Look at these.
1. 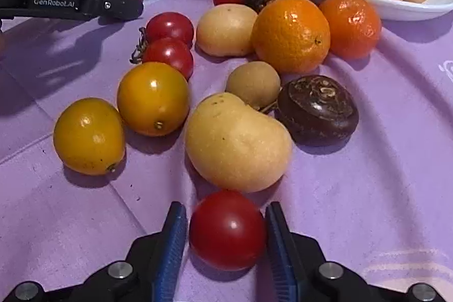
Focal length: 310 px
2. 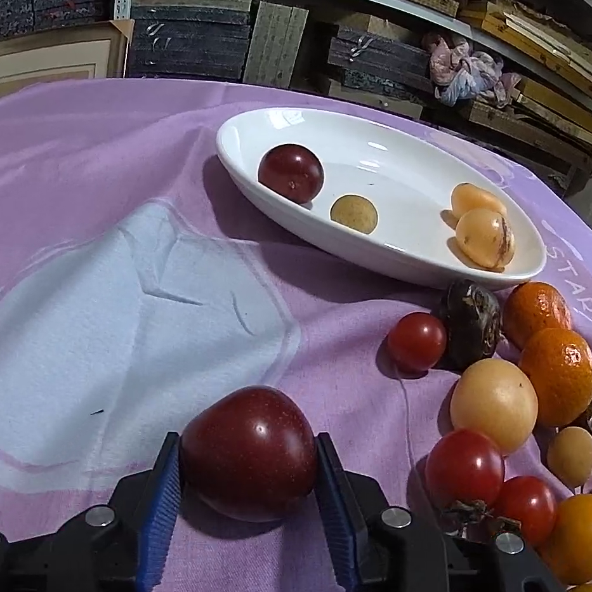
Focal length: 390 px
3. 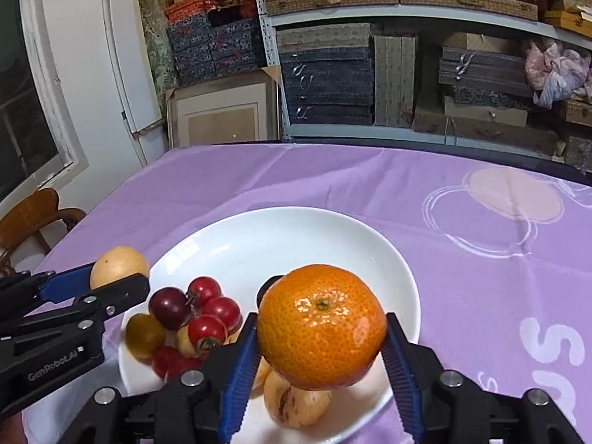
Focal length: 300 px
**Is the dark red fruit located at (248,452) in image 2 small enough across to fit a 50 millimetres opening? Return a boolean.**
True

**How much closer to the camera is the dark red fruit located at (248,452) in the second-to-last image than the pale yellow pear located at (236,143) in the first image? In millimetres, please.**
28 millimetres.

